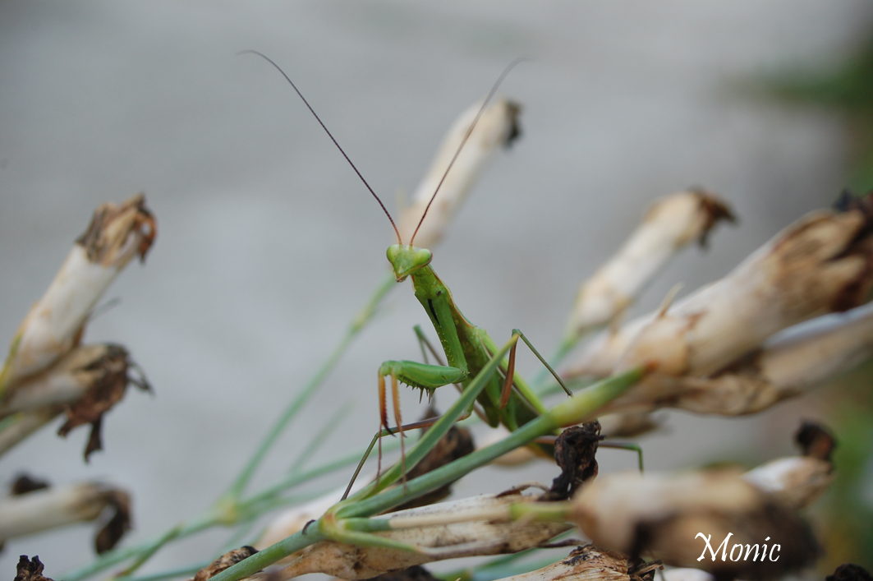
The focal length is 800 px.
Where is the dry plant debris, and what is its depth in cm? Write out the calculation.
Pixel: (645, 255)
Opposite edges: (567, 330), (714, 194)
Size in the image = √((714 - 567)² + (330 - 194)²) = 200 px
Real size ≈ 2.8 cm
Distance from the camera = focal length × real size / size in the image = 800 × 2.8 / 200 = 11.2 cm
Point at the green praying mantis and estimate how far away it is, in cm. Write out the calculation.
Pixel: (447, 327)
Opposite edges: (263, 54), (542, 453)
Size in the image = √((542 - 263)² + (453 - 54)²) = 487 px
Real size ≈ 5.4 cm
Distance from the camera = focal length × real size / size in the image = 800 × 5.4 / 487 = 8.9 cm
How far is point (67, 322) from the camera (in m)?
0.082
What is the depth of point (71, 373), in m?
0.083
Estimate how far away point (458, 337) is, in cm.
9.1
